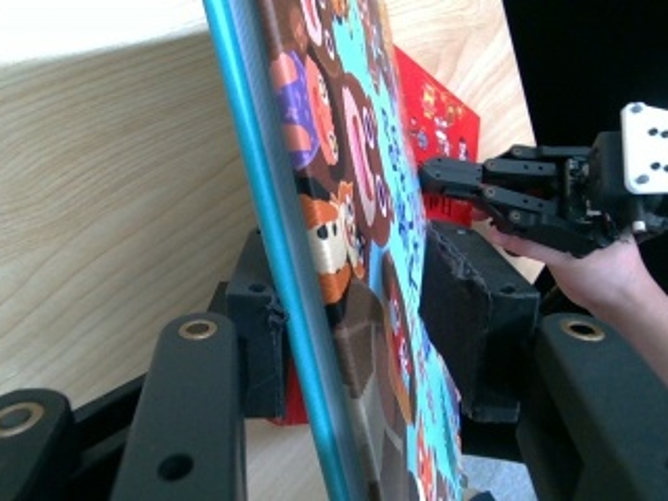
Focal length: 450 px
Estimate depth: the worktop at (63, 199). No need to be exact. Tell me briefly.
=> 171 millimetres or so.
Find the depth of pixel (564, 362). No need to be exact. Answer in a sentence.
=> It's roughly 67 millimetres from the lens.
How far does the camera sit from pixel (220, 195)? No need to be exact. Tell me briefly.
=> Somewhere near 221 millimetres.
